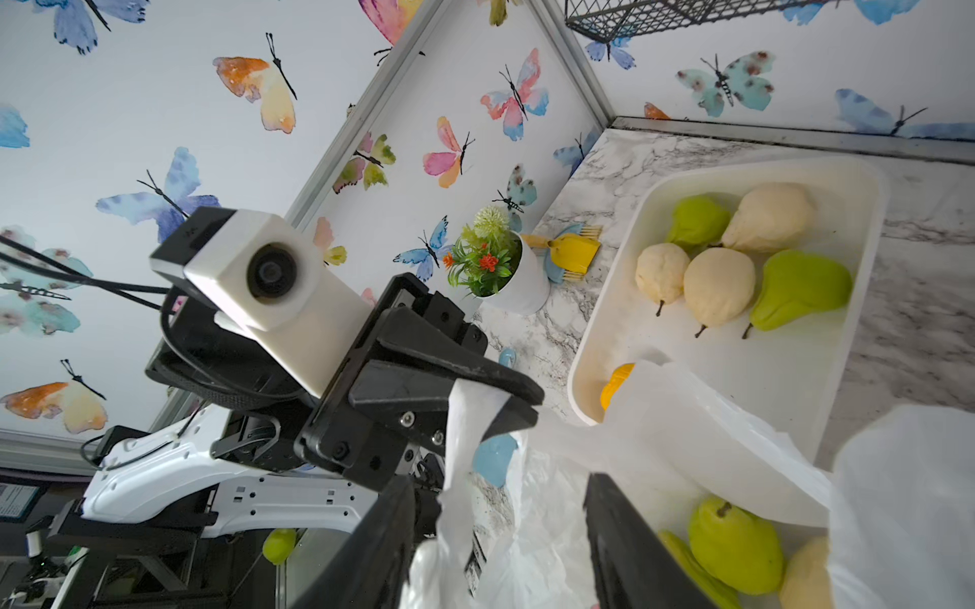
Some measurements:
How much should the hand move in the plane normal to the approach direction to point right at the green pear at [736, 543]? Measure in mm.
You'd move 200 mm to the right and 201 mm down.
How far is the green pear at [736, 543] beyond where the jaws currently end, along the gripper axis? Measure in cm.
Still 10.6 cm.
